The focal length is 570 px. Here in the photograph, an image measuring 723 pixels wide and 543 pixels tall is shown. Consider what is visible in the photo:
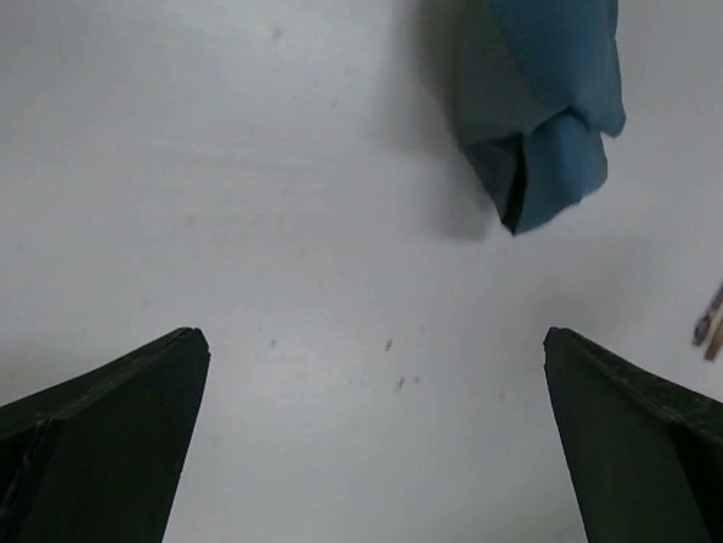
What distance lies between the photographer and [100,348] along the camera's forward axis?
0.807ft

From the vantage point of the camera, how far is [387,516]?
349 millimetres

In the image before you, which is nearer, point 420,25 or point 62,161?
point 62,161

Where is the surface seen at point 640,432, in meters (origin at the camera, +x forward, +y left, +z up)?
(0.091, -0.047, -0.027)

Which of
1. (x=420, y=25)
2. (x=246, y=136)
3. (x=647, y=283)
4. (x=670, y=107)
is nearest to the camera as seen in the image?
(x=246, y=136)

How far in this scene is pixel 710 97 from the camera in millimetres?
425

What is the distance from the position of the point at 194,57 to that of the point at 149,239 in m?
0.078

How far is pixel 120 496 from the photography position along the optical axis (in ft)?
0.348

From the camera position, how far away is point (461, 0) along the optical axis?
11.63 inches

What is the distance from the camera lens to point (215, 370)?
27.4cm

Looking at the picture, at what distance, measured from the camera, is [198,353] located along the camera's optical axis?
0.481 feet

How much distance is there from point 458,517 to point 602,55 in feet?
0.987

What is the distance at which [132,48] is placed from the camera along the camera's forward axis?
8.89 inches

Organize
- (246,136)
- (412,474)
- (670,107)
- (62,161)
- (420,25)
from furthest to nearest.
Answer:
(670,107) > (412,474) > (420,25) > (246,136) > (62,161)

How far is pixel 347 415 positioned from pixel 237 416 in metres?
0.063

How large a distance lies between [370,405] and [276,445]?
5.8 cm

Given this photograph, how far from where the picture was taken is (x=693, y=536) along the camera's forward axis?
0.243ft

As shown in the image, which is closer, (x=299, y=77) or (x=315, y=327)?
(x=299, y=77)

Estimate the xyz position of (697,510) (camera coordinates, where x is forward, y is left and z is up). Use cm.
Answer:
(7.3, -4.6, -3.2)

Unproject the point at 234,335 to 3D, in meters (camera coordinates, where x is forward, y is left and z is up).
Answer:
(0.274, 0.061, -0.031)

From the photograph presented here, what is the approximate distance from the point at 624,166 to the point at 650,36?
0.292 ft

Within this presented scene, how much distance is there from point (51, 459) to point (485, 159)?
26.6 cm

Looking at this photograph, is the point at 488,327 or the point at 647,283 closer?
the point at 488,327
